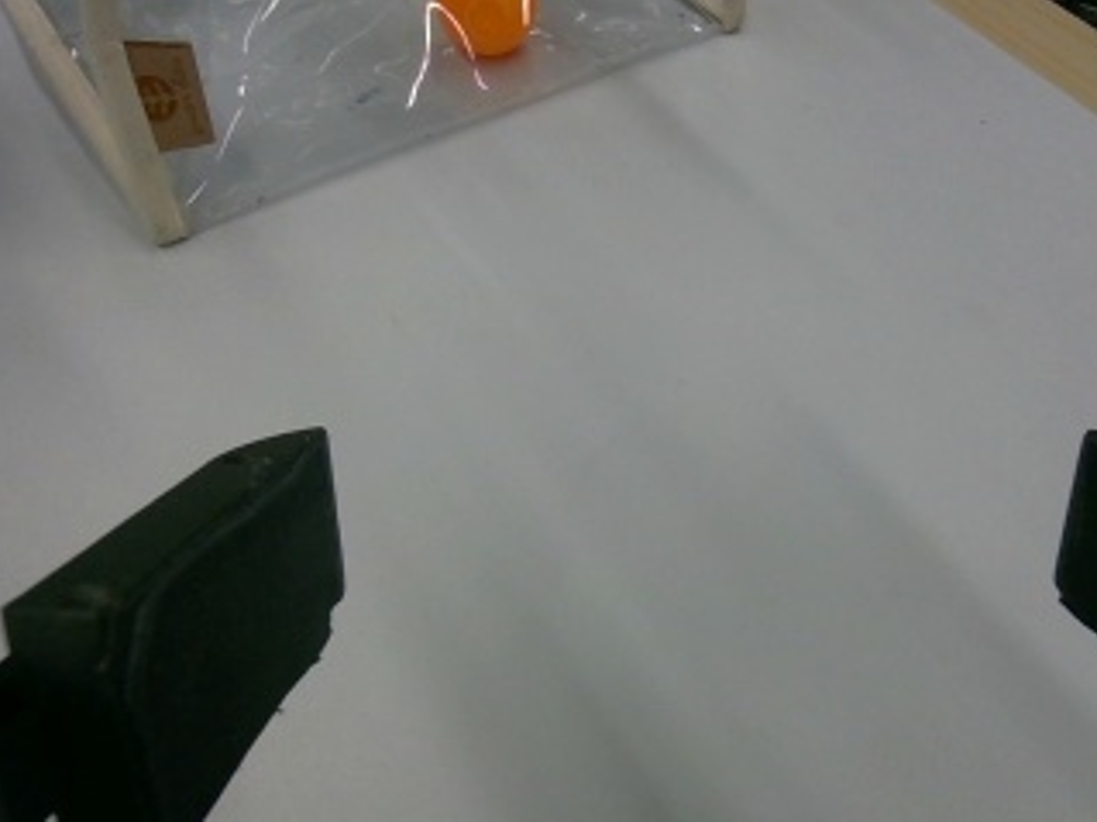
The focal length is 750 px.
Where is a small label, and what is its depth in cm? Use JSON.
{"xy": [163, 60], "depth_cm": 21.7}
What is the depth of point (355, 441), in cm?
20.9
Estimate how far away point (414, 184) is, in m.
0.264
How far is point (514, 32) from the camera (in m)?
0.289
